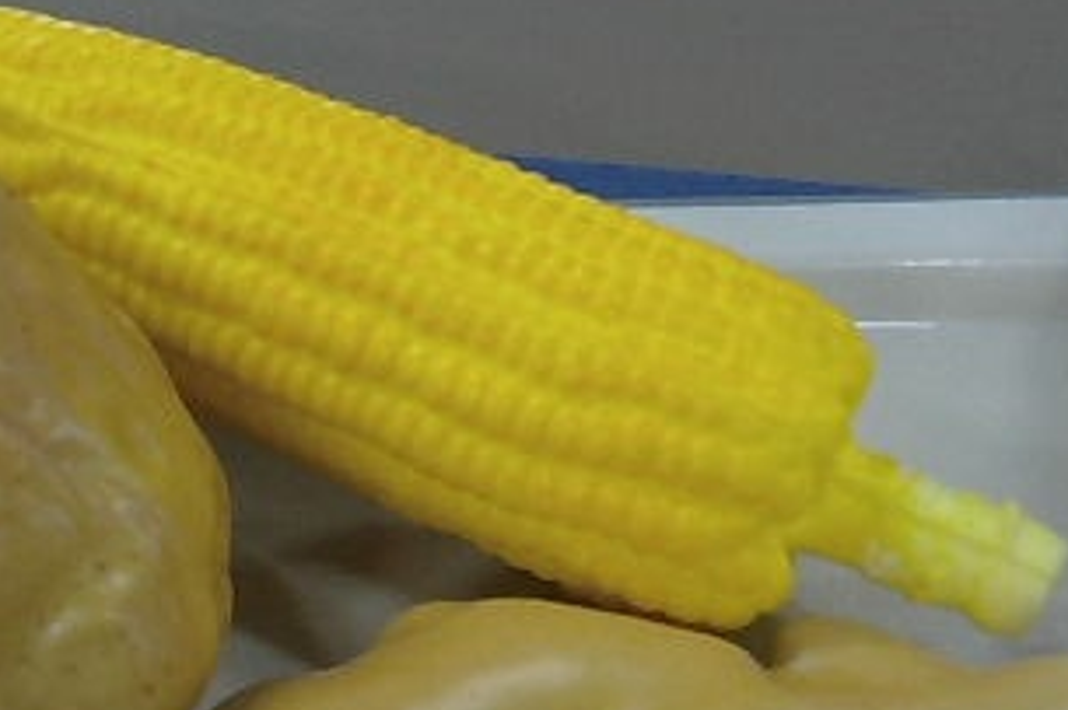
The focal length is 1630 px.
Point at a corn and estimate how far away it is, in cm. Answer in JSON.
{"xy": [537, 372], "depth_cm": 19.2}
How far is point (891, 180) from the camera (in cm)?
28.3
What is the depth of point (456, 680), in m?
0.178
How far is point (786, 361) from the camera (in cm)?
19.3
